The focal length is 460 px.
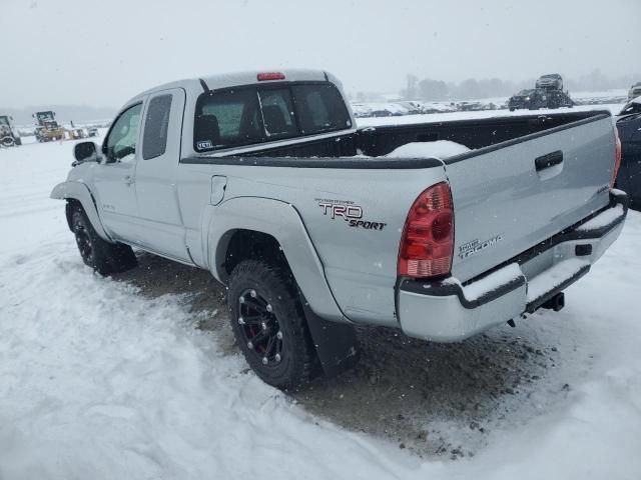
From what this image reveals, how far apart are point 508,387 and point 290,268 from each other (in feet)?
5.31

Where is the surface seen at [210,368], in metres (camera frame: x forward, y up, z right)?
(3.52, -0.98, -0.84)

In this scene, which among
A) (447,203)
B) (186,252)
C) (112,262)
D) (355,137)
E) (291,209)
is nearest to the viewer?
(447,203)

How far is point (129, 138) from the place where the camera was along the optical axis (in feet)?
14.8

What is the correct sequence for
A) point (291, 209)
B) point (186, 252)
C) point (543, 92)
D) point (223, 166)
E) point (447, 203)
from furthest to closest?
point (543, 92) > point (186, 252) > point (223, 166) > point (291, 209) > point (447, 203)

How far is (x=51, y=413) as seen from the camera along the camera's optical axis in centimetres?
306

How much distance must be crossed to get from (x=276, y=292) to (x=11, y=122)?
148ft

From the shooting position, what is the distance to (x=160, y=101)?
3.90m

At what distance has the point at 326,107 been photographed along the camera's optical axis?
4.46 m

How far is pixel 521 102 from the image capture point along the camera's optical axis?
29703 millimetres

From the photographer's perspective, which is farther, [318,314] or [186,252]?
[186,252]

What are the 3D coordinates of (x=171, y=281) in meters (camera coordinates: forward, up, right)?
(5.42, -0.49, -1.75)

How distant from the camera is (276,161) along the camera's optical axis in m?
2.71

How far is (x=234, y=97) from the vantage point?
12.4 feet

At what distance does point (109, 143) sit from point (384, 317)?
392cm

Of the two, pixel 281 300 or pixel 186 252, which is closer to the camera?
pixel 281 300

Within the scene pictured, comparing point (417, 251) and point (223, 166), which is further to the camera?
point (223, 166)

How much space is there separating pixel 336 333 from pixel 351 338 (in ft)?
0.47

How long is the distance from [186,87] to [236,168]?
43.3 inches

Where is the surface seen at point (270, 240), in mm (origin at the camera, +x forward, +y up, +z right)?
(3107, -3, -334)

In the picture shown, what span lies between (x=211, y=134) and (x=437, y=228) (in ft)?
7.34

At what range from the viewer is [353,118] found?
15.3 ft

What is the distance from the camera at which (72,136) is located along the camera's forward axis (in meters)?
42.2
